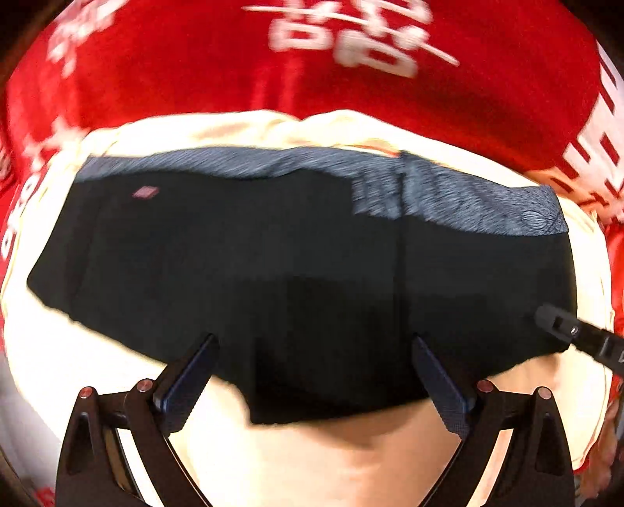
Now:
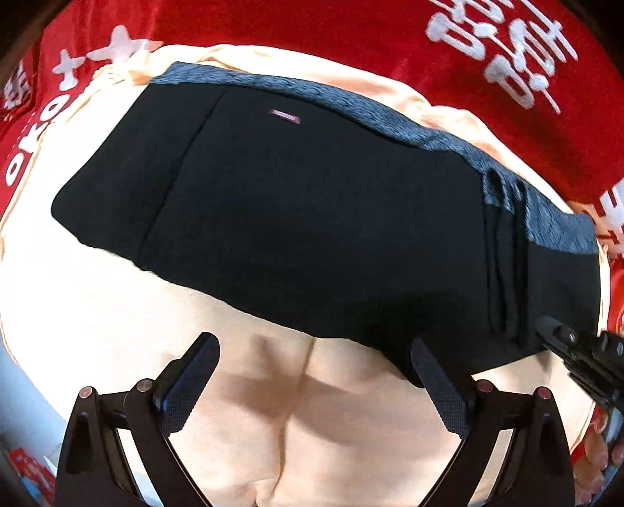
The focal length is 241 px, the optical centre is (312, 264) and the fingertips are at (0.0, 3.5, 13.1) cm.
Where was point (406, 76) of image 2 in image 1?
[267, 100]
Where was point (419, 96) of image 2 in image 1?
[282, 117]
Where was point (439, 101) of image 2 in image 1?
[308, 112]
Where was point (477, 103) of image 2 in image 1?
[350, 95]
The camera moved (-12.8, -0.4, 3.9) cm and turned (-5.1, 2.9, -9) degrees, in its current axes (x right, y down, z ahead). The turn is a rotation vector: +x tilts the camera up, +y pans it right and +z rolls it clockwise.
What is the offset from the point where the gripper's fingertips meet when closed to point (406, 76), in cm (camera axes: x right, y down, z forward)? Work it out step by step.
Match in image 1: (267, 100)
Lens distortion: too large to triangulate
Depth by eye: about 17.1 cm
Right of the camera: about 9.4 cm
Down from the camera: about -18.7 cm
From the fingertips = (right, down, depth) - fingertips = (9.4, -18.7, 17.1) - (0.0, 3.5, 13.1) = (9.4, -22.2, 4.0) cm
Would closing now pinch that exact spot? no
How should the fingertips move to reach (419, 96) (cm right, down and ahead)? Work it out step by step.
Match in image 1: (282, 117)
Lens distortion: too large to triangulate
Depth by eye: about 18.5 cm
Right of the camera: about 11.0 cm
Down from the camera: about -17.3 cm
From the fingertips = (right, down, depth) - fingertips = (11.0, -17.3, 18.5) - (0.0, 3.5, 13.1) = (11.0, -20.8, 5.4) cm
Would closing now pinch that exact spot? no
